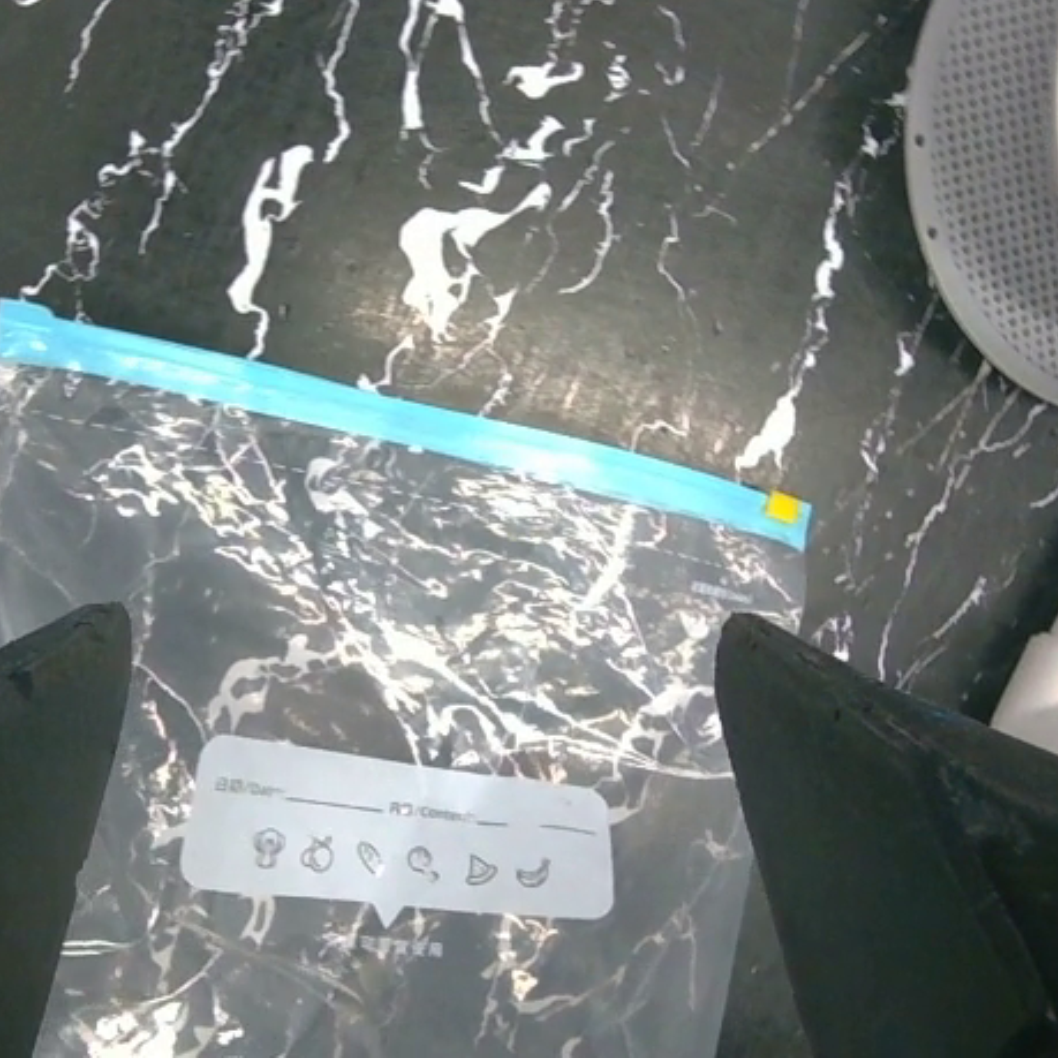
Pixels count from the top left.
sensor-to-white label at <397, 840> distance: 33.2 centimetres
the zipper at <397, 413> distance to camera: 29.3 centimetres
